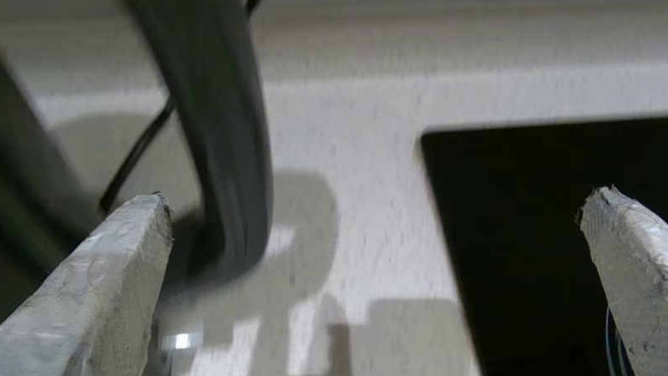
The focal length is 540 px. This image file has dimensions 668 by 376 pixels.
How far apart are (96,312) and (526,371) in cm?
22.4

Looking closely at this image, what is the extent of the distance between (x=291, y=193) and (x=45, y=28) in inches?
6.95

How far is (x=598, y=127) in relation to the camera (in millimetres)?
353

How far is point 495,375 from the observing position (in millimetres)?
251

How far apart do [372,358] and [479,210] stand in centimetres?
10.7

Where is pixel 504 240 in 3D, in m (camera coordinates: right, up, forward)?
(0.094, -0.029, 0.298)

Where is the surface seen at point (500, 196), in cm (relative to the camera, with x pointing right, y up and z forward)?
(9.6, -0.5, 31.5)

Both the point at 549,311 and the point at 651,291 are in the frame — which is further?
the point at 549,311

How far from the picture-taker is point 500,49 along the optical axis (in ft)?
1.228

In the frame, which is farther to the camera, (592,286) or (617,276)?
(592,286)

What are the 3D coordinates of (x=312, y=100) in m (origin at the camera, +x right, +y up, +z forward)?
(-0.013, 0.055, 0.354)

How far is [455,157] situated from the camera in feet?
1.086

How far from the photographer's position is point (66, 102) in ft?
1.091

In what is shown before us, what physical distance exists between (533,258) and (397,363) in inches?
3.79

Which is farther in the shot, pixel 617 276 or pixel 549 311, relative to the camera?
pixel 549 311

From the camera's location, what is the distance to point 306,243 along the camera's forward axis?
293 mm

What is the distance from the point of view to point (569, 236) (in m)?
0.302

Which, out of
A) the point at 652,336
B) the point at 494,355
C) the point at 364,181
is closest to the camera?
the point at 652,336

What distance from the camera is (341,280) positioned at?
0.281 metres

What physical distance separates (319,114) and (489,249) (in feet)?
0.438

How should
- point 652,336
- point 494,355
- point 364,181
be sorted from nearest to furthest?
1. point 652,336
2. point 494,355
3. point 364,181

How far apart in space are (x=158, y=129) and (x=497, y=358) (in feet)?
0.753

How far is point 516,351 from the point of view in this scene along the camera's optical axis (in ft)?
0.852
